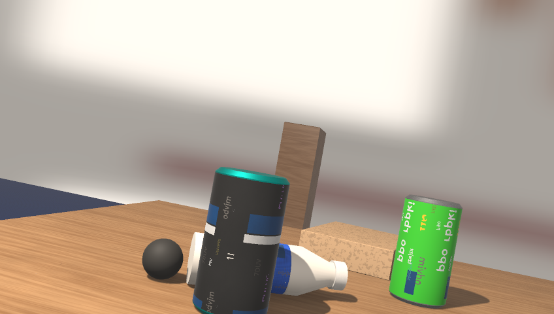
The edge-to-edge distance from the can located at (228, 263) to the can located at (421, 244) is 20 centimetres.
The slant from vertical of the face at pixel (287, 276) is 2 degrees.
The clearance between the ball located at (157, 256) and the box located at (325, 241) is 25 centimetres.
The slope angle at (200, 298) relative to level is 90 degrees.
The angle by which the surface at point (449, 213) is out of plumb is 0 degrees.
